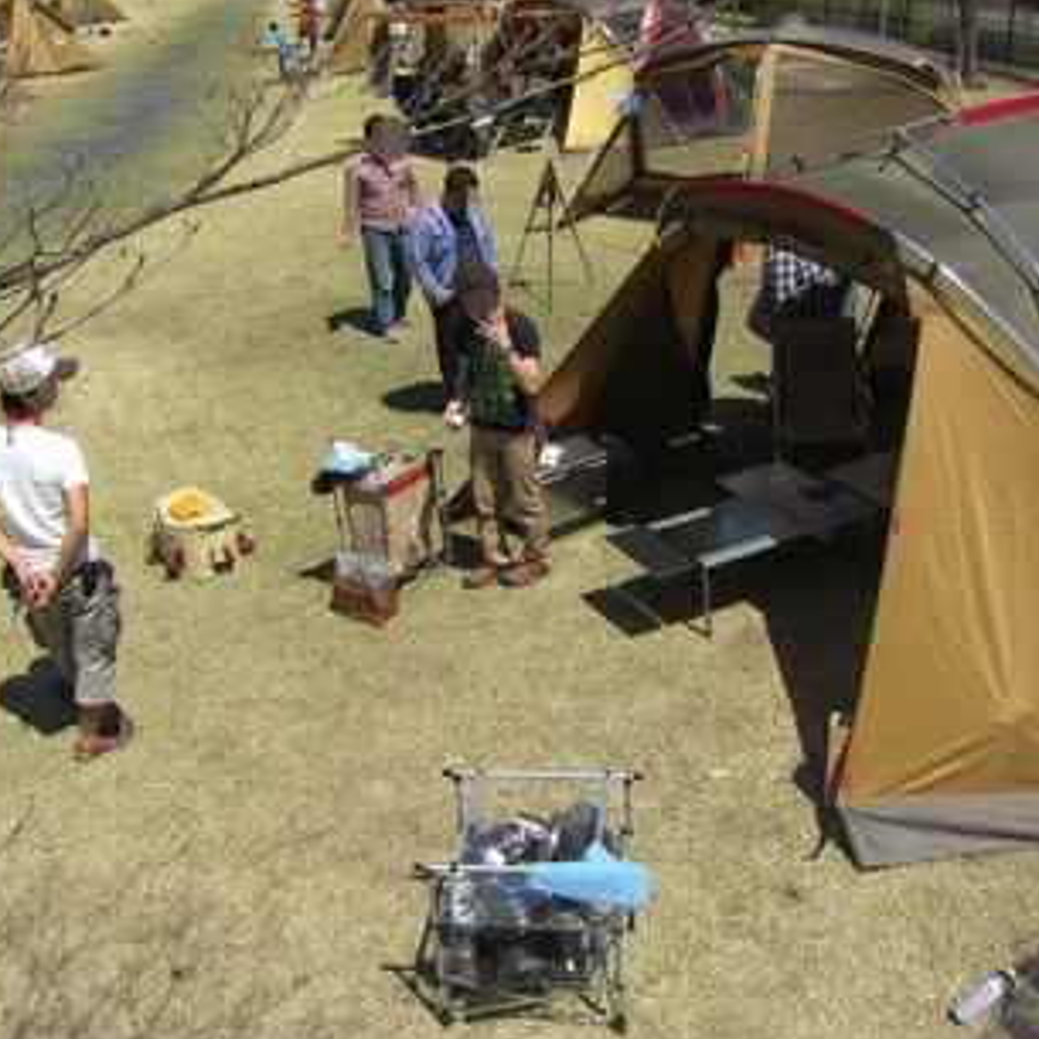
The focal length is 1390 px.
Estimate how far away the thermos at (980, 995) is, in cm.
462.5
